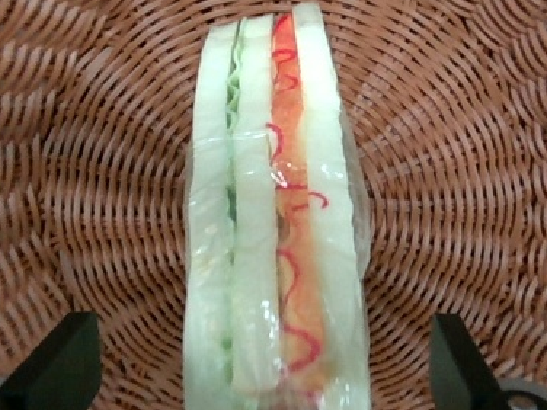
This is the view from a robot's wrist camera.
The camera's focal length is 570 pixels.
In this wrist-cam shot, is the basket at pixel column 525, row 92 on the left or the right side of the fingers? -> right
Is the fingertip distance to the sandwich at pixel column 275, row 249 shorter than 6cm? True or false? -> True
How far to go forward till I'm level with the basket at pixel column 525, row 92? In cm, please. No need to be exact. Digits only. -> 8
